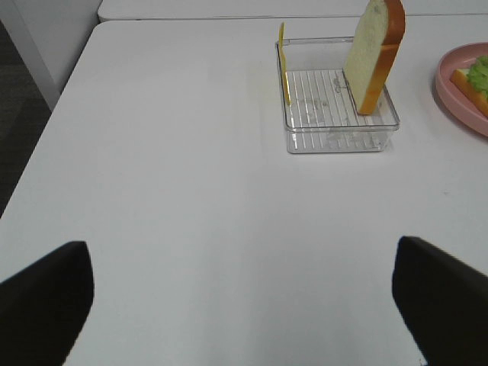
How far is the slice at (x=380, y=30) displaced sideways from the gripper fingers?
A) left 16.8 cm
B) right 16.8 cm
B
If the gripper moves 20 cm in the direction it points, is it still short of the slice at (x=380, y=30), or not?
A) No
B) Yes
B
